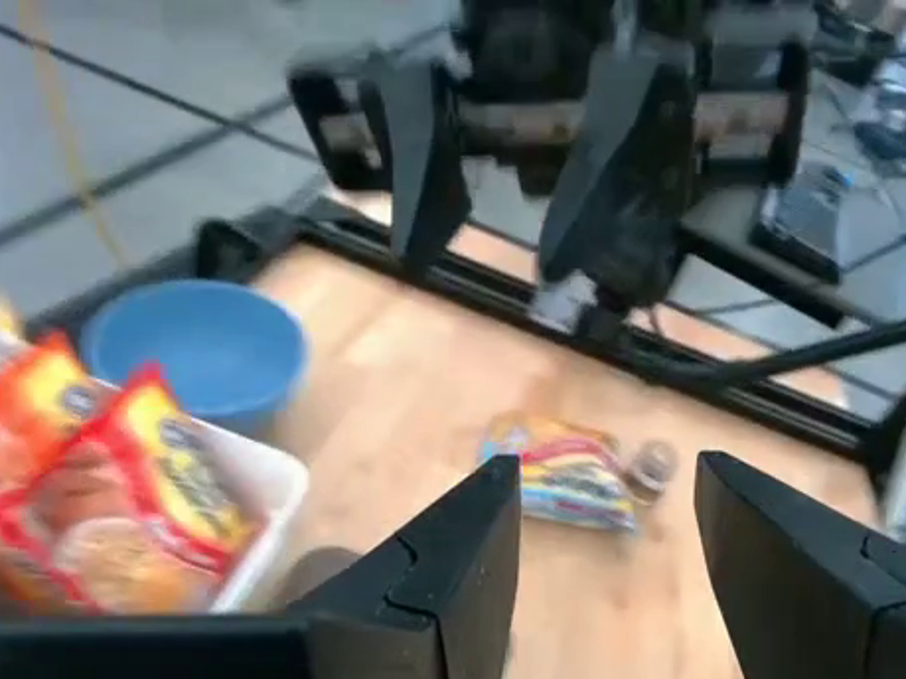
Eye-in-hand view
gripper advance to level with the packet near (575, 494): 14 inches
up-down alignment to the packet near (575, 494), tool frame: Down: 9 inches
